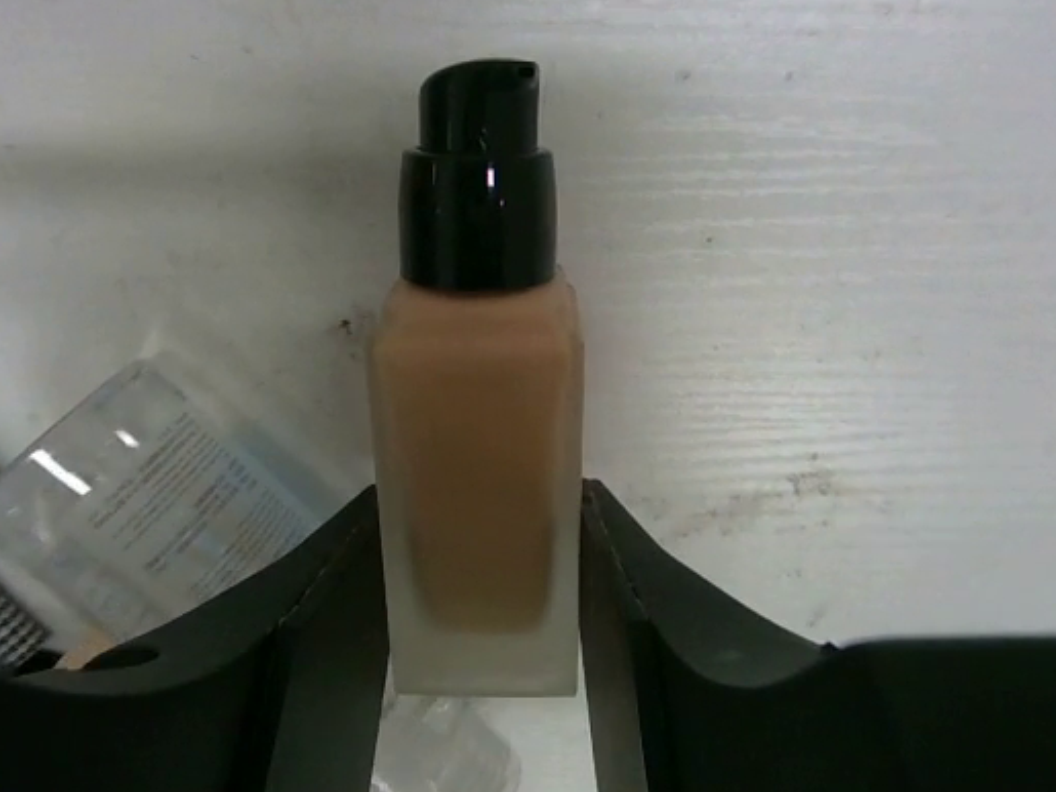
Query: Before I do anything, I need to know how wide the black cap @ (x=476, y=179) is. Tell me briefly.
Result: Around 2.3 centimeters, I'd say.
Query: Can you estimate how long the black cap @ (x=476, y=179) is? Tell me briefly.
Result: Best guess, 3.2 centimeters.
